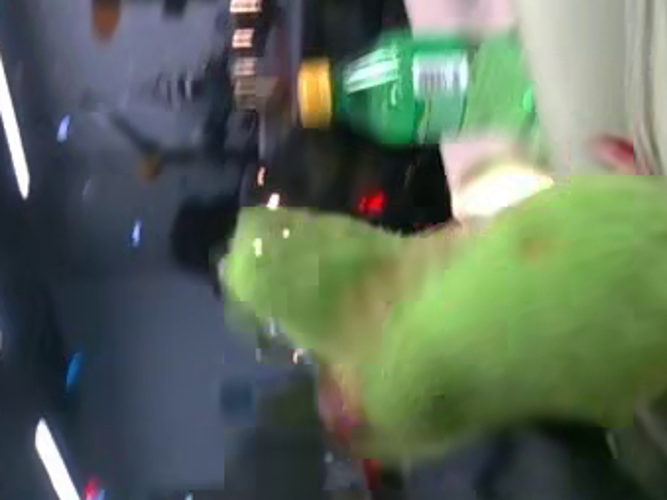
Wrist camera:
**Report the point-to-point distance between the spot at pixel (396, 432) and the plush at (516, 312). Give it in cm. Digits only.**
1.8

